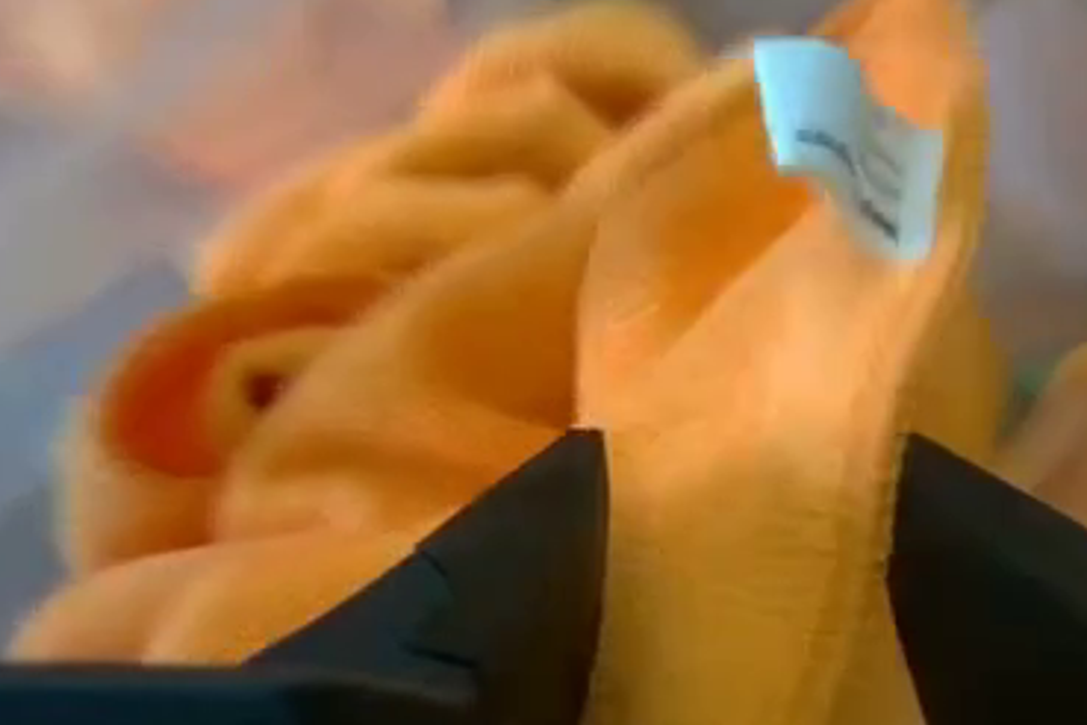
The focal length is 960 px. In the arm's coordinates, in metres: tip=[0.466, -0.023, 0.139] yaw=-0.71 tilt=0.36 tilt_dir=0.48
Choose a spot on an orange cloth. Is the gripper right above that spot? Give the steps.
Orange cloth: at (546, 266)
Where the gripper would land: (754, 481)
Gap right in the picture: about -0.022 m
Gap up in the picture: about 0.027 m
Picture right, in the arm's axes = (cos(yaw), sin(yaw)) = (cos(-0.71), sin(-0.71)) = (0.758, -0.652)
Picture up, in the arm's axes = (-sin(yaw), cos(yaw)) = (0.652, 0.758)
Move = gap right * picture right + gap up * picture up = -0.022 * (0.758, -0.652) + 0.027 * (0.652, 0.758) = (0.001, 0.035) m
Goal = tip + move = (0.466, -0.023) + (0.001, 0.035) = (0.467, 0.012) m
Distance to move = sqrt(0.001^2 + 0.035^2) = 0.035 m
Lined up (within 0.02 m)? 0.035 >= 0.02, so no
